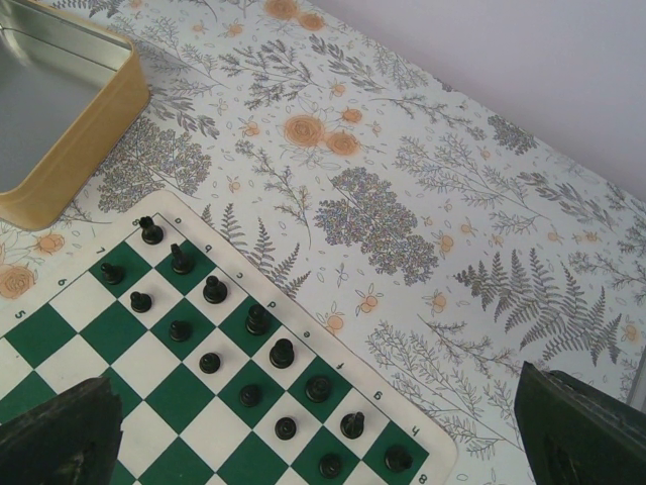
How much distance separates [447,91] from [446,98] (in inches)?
0.43

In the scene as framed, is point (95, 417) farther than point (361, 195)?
No

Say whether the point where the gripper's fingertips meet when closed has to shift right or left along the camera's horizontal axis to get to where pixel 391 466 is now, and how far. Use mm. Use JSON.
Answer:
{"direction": "right", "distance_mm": 48}

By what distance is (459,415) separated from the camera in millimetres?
340

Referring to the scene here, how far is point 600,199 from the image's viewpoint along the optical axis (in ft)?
1.473

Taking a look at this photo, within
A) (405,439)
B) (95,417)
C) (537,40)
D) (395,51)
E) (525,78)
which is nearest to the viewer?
(95,417)

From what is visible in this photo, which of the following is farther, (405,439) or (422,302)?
(422,302)

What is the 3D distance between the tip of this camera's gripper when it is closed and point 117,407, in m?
0.047

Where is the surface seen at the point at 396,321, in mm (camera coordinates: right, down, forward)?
(62, 67, 366)

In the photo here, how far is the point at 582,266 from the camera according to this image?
413mm

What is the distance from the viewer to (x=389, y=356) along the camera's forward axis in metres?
0.353

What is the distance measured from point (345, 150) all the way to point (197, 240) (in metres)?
0.171

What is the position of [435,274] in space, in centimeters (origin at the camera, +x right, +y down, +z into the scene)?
(10.1, 2.9, 38.9)

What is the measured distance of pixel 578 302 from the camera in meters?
0.396

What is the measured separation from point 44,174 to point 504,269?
39.7cm

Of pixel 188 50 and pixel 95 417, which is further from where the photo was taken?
pixel 188 50

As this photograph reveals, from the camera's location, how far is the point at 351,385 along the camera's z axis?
0.338m

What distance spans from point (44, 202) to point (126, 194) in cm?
6.4

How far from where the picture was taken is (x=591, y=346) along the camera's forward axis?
1.246ft

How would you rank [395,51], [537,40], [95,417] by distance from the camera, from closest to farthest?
1. [95,417]
2. [537,40]
3. [395,51]

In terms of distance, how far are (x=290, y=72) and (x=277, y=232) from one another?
194mm

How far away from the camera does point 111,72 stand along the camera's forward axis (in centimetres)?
43.7

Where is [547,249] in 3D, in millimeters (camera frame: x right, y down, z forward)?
(215, 6, 416)

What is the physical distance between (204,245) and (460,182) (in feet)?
0.840

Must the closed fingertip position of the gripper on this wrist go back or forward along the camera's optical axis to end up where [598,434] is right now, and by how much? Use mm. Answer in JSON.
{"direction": "back", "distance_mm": 22}

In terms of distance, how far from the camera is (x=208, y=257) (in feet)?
1.206

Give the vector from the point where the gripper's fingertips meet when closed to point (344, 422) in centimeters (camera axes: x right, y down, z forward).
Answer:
(1.5, 10.0, 22.8)
